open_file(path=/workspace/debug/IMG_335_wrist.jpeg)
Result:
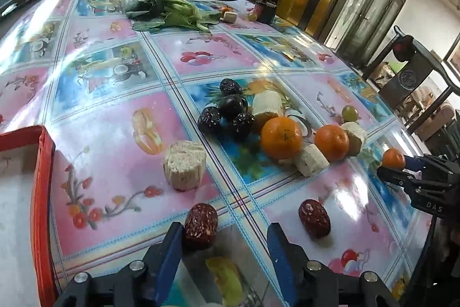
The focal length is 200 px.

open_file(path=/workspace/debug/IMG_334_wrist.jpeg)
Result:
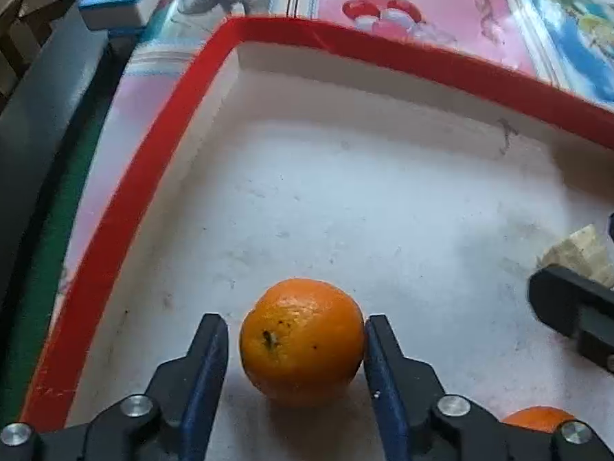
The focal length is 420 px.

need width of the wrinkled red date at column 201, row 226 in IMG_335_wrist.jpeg about 19 millimeters
